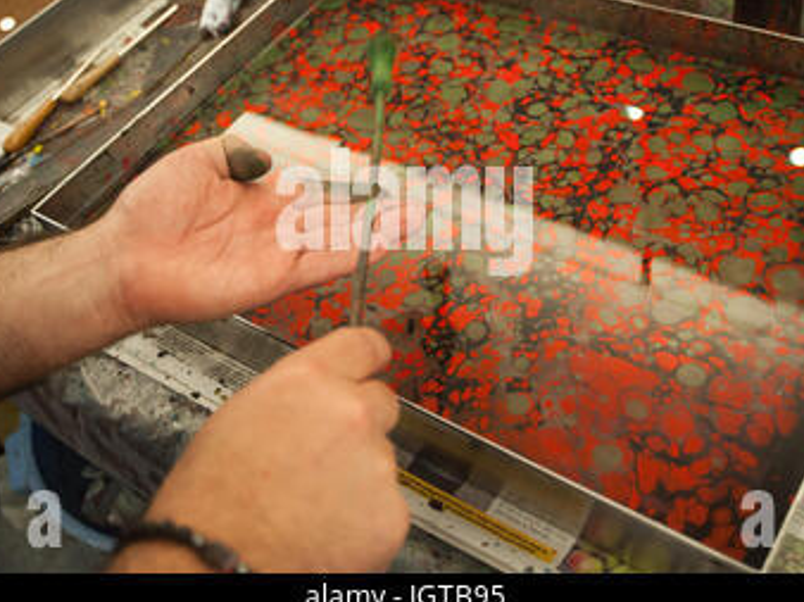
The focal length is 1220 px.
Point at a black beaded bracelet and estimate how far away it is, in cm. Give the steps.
Position in the image: (181, 538)
Opposite edges: (127, 529), (239, 560)
Apparent size = sqrt((239 - 127)**2 + (560 - 529)**2) = 116 px
Real size ~ 6.9 cm
Distance = focal length * real size / apparent size = 1220 * 6.9 / 116 = 72.6 cm
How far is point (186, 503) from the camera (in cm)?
74.1
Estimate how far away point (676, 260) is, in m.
0.918
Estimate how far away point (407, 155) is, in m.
1.032
